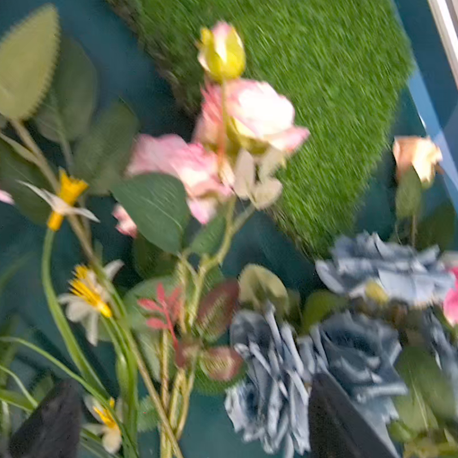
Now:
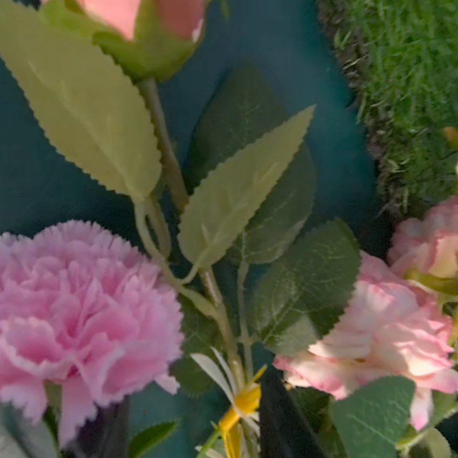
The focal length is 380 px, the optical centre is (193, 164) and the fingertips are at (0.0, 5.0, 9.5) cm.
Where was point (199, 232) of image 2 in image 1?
[0, 91]
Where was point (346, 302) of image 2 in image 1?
[132, 147]
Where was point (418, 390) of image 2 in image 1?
[189, 190]
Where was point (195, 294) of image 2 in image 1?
[12, 140]
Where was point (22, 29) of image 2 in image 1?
out of view
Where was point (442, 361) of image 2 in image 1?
[205, 172]
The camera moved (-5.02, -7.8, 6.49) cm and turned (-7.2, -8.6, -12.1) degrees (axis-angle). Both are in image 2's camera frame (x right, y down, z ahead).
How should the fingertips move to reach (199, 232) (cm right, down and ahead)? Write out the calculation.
In image 1: (0, 91)
Lens distortion: small
Corrected for the turn = (0, 91) rotated by (7.2, 8.6, 12.1) degrees = (85, 13)
Shift in y = 13 - 232 = -219 px
Pixels from centre = 13 - 164 = -151 px
Depth = (focal length · move down - pixels from centre · move ahead) / shift = (380 · (-7.8) - (-151) · 6.49) / (-219) = (-2964 - (-979.99)) / (-219) = -1984.01 / (-219) = 9.1 cm
Right of the camera = (x - centre x) · depth / focal length = (199 - 193) · 9.1 / 380 = 0.1 cm
Down from the camera = (y - centre y) · depth / focal length = (232 - 164) · 9.1 / 380 = 1.6 cm
Offset = (right, down, depth) - fingertips = (0.1, 1.6, 9.1) - (0.0, 5.0, 9.5) = (0.1, -3.4, -0.4) cm
Between the fingers? no
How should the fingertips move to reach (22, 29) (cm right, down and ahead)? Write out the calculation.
In image 1: out of view, so can't triangulate
Depth by eye ≈ 8.8 cm
Right of the camera ≈ -3.9 cm
Down from the camera ≈ -2.9 cm
Offset = (right, down, depth) - fingertips = (-3.9, -2.9, 8.8) - (0.0, 5.0, 9.5) = (-3.9, -7.9, -0.7) cm
Between the fingers? no
